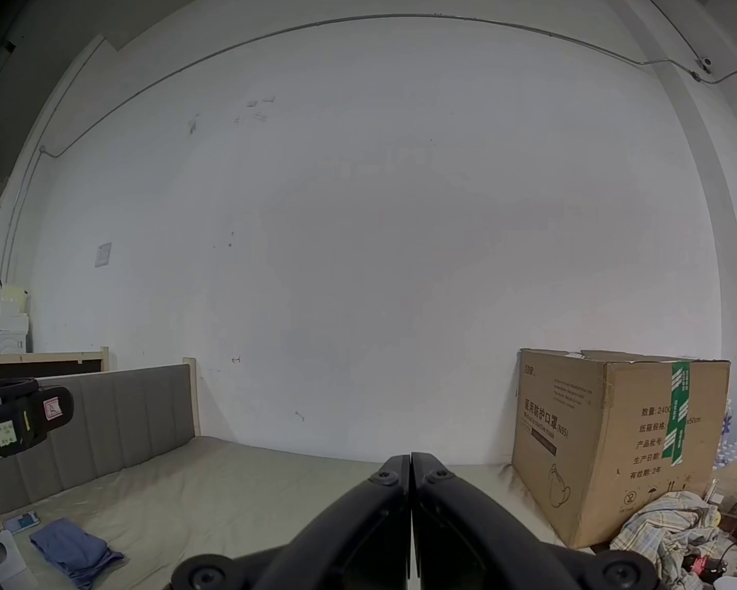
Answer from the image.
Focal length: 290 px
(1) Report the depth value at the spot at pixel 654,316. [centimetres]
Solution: About 93.0 centimetres
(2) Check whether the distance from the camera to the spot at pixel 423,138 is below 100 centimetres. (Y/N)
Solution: N
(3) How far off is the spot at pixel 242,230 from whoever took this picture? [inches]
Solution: About 53.8 inches
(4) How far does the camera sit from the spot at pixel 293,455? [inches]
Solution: About 44.1 inches
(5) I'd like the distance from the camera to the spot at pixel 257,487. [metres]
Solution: About 0.812 metres
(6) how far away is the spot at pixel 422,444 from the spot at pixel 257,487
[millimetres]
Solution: About 665 millimetres
